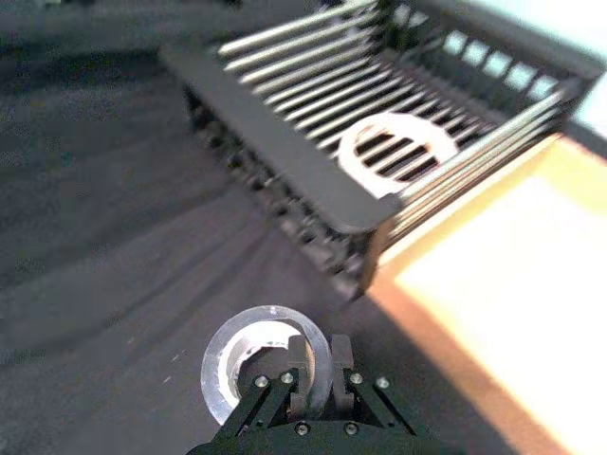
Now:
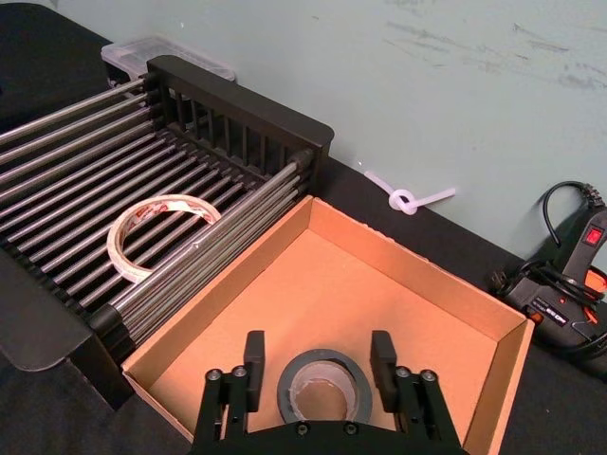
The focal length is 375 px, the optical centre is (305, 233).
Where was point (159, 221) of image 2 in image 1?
[379, 141]
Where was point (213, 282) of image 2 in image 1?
[460, 201]
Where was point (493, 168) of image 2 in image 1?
out of view
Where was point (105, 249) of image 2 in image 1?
[334, 157]
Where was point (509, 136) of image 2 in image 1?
out of view
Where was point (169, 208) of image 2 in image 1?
[388, 131]
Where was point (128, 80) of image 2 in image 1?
[344, 3]
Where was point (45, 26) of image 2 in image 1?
out of view
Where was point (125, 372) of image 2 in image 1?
[381, 265]
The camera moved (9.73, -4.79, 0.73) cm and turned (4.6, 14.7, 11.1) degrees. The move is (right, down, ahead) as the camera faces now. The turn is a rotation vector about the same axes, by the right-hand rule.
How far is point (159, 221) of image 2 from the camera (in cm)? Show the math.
Match in image 1: (379, 141)
Lens distortion: small
Without the rotation = (379, 141) rotated by (-4.6, -14.7, -11.1) degrees = (266, 170)
Shift in x = 266 - 159 = 107 px
Pixels from centre = 266 - 305 = -39 px
Depth = (focal length * move right - pixels from centre * move ahead) / shift = (375 * 9.73 - (-39) * 0.73) / 107 = (3648.75 - (-28.47)) / 107 = 3677.22 / 107 = 34.4 cm
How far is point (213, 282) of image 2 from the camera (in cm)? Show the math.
Match in image 1: (460, 201)
Lens distortion: small
Without the rotation = (460, 201) rotated by (-4.6, -14.7, -11.1) degrees = (351, 214)
Shift in x = 351 - 213 = 138 px
Pixels from centre = 351 - 305 = 46 px
Depth = (focal length * move right - pixels from centre * move ahead) / shift = (375 * 9.73 - 46 * 0.73) / 138 = (3648.75 - 33.58) / 138 = 3615.17 / 138 = 26.2 cm
